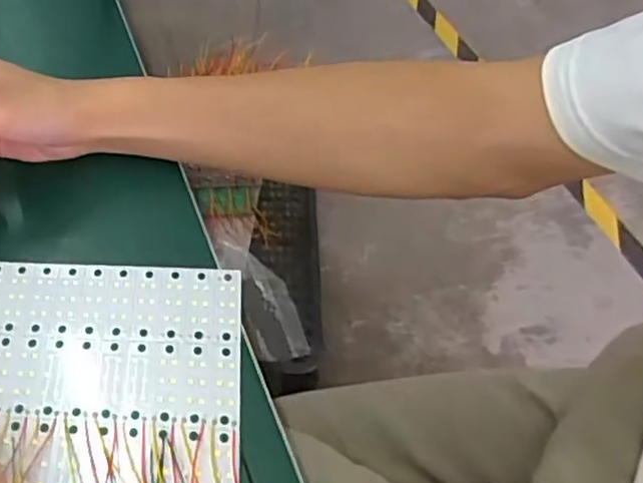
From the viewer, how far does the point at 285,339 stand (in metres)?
1.14

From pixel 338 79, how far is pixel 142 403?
0.22m

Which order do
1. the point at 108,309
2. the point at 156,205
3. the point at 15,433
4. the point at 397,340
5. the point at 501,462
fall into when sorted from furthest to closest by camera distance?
the point at 397,340 > the point at 501,462 > the point at 156,205 > the point at 108,309 > the point at 15,433

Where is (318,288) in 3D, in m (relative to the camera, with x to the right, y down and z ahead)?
(-0.012, 0.078, 1.240)

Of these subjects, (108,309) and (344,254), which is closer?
(108,309)

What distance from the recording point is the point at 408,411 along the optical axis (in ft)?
1.95

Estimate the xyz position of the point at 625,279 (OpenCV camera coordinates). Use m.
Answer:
(0.496, 0.051, 1.297)

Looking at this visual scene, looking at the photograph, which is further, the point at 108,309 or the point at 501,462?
the point at 501,462

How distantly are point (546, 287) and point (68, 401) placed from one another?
1062 millimetres

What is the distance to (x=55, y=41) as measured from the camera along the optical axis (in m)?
0.56

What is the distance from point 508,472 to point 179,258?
0.30 meters

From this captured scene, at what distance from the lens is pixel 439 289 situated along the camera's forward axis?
1.27 meters

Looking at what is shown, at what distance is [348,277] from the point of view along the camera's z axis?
1.26 m

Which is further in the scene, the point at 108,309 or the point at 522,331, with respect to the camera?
the point at 522,331

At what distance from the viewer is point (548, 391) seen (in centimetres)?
55.9

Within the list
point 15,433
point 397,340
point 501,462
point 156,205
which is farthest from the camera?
point 397,340

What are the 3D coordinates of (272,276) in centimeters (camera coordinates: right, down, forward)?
(-9.1, 5.8, 120.9)

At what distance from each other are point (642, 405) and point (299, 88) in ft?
1.03

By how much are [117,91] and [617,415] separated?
397mm

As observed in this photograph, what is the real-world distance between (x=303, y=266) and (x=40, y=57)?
751mm

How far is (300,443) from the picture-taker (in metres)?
0.56

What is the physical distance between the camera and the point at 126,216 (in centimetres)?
42.5

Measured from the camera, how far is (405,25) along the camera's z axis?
5.444 feet
